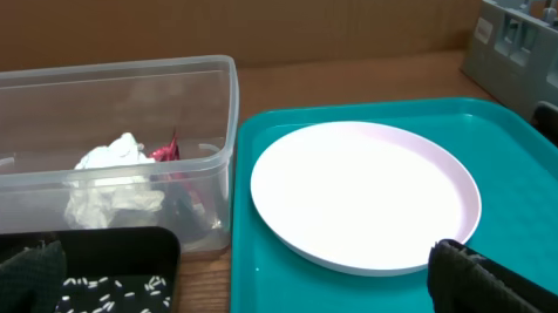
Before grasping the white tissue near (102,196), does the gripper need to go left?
yes
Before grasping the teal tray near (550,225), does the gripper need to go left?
no
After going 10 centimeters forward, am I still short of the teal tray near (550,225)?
yes
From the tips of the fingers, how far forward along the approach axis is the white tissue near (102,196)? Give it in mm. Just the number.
133
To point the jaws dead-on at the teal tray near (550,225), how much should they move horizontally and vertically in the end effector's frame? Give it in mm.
237 right, 132 down
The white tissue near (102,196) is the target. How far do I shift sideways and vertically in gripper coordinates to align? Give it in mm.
96 left, 84 down
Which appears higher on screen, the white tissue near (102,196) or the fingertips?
the white tissue near (102,196)
